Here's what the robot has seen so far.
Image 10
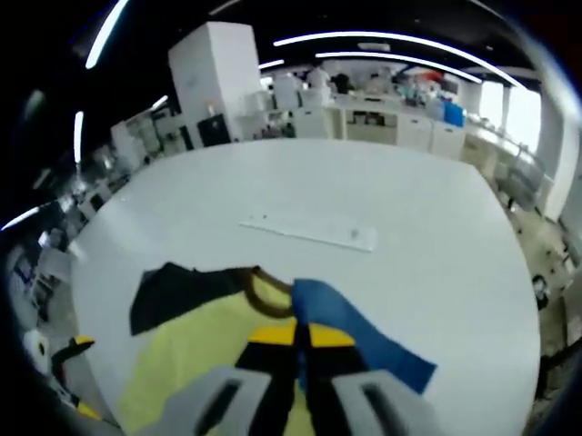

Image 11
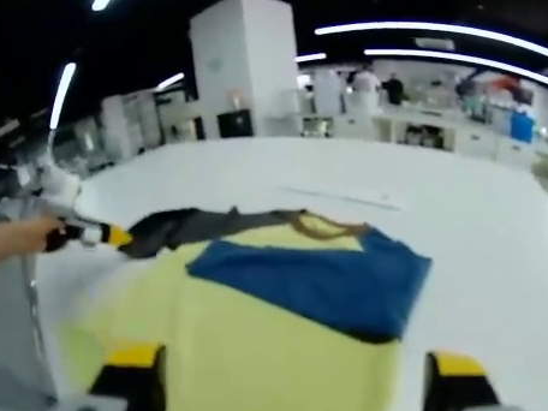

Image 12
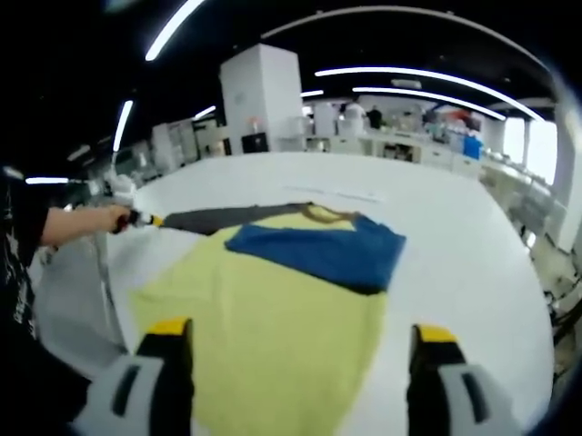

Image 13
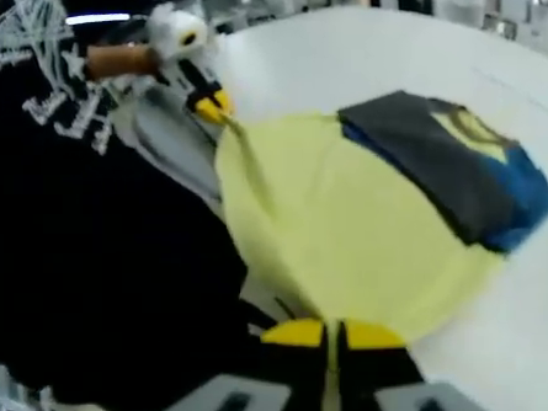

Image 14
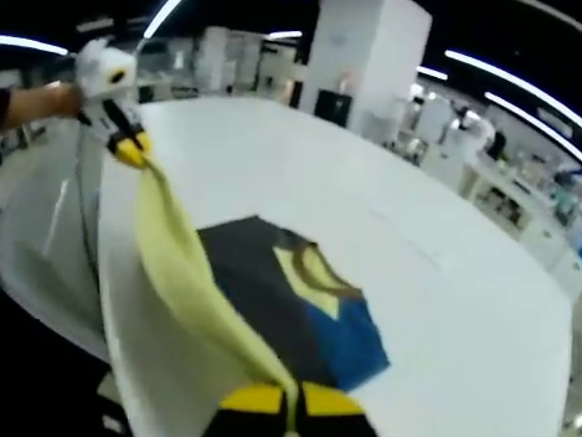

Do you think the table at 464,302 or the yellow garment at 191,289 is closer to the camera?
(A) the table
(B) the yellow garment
(B)
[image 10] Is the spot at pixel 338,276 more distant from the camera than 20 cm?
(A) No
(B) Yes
(B)
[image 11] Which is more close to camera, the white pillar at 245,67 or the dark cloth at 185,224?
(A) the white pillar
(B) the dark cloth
(B)
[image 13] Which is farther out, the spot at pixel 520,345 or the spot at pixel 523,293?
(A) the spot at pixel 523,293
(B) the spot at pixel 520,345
(A)
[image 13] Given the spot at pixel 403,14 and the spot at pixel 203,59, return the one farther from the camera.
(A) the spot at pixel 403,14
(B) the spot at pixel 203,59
(A)
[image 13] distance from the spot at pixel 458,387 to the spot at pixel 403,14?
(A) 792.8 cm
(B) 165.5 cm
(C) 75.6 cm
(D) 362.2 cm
(B)
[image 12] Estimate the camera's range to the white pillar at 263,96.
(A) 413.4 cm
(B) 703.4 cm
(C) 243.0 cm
(C)
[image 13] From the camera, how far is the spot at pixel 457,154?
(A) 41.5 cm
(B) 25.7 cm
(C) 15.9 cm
(B)
